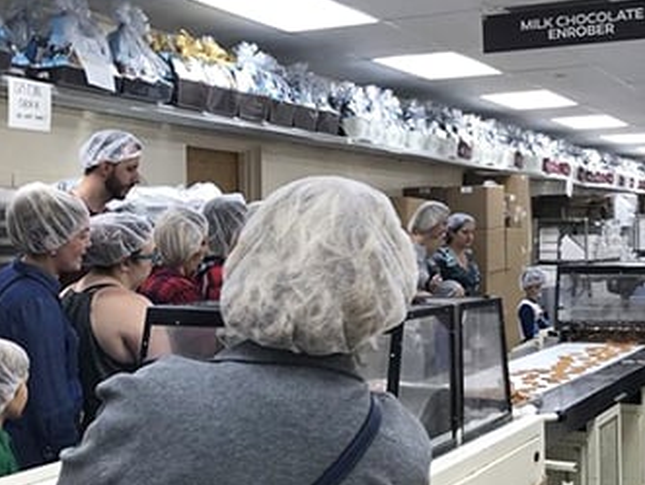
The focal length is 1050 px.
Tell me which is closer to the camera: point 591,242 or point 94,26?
point 94,26

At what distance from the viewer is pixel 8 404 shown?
2.72 meters

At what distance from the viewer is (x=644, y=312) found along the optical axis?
550 centimetres

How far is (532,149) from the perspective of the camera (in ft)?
36.8

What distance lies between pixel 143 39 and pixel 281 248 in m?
3.95

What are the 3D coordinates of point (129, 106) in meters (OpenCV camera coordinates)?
(-0.90, -0.64, 4.81)

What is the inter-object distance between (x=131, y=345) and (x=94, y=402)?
23 centimetres

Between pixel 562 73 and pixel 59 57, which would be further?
pixel 562 73

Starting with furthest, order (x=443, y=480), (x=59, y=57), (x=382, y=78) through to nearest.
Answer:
1. (x=382, y=78)
2. (x=59, y=57)
3. (x=443, y=480)

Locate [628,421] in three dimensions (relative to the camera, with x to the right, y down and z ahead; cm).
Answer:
(123, 73, 443)

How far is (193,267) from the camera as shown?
3677 millimetres

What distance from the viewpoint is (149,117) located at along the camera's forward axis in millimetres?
5417

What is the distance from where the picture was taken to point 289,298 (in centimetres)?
116

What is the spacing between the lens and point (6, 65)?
3.95 m

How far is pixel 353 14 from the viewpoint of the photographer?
18.9 feet

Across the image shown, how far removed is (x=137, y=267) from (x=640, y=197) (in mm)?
14449

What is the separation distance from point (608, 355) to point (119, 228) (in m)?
2.74

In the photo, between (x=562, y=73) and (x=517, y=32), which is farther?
(x=562, y=73)

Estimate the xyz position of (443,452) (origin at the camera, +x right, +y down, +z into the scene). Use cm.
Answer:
(24, 43, 218)

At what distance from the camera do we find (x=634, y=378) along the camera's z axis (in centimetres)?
430

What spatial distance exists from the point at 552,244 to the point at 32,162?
313 inches

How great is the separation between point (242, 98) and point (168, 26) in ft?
2.28

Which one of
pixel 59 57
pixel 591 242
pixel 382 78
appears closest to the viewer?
pixel 59 57
